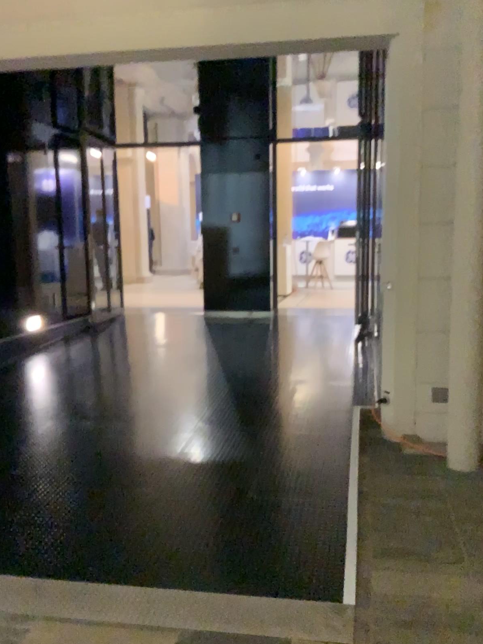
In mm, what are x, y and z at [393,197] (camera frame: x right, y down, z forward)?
(1119, -918, 4846)

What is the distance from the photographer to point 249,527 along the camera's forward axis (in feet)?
11.3

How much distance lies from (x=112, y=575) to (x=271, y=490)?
3.76ft

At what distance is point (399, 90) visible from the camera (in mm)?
4705

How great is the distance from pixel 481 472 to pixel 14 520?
9.67ft

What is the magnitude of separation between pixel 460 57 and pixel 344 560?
3099mm

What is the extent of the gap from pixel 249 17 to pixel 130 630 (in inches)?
162

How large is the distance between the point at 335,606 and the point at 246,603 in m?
0.37

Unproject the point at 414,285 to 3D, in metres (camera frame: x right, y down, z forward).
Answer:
(1.27, -0.26, 4.81)

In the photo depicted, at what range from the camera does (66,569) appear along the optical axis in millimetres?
3129

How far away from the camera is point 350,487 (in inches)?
156

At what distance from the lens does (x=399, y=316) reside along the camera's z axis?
4.90 m

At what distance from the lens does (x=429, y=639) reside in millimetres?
2551

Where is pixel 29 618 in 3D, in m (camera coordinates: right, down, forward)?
(-0.87, 1.23, 2.72)

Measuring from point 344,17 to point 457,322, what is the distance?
2306 mm

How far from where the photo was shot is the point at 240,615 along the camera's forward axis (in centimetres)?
270

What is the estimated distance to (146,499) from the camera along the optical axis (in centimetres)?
380

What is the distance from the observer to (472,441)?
14.5ft
